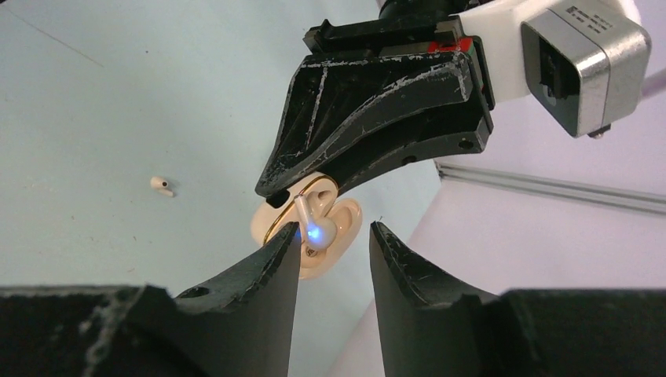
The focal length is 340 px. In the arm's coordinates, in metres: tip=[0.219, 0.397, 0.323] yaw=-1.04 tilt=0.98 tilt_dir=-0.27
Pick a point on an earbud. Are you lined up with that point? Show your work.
Earbud: pixel (320, 235)
Where the gripper would land if lowered vertically: (271, 206)
Error right in the image ≈ 0.013 m
Error up in the image ≈ -0.013 m
Image right, in the arm's axes = (cos(yaw), sin(yaw)) = (cos(-1.04), sin(-1.04)) = (0.506, -0.862)
Image up, in the arm's axes = (-sin(yaw), cos(yaw)) = (0.862, 0.506)
Move = error right × image right + error up × image up = 0.013 × (0.506, -0.862) + (-0.013) × (0.862, 0.506) = (-0.005, -0.018) m
New position = tip + move = (0.219, 0.397) + (-0.005, -0.018) = (0.214, 0.379) m
Distance to move = √((-0.005)² + (-0.018)²) = 0.019 m
Lined up (within 0.02 m)? 0.019 < 0.02, so yes
